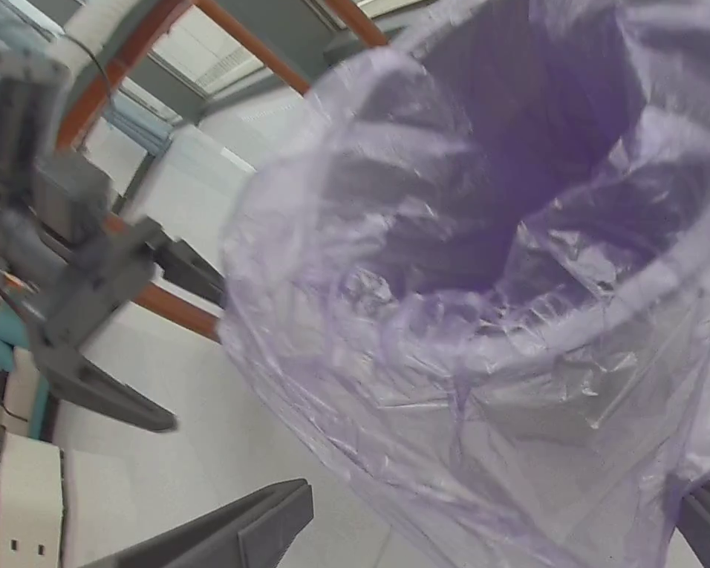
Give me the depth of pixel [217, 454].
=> Its depth is about 0.660 m.
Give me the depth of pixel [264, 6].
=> Its depth is about 0.836 m.
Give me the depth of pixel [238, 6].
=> Its depth is about 0.814 m.
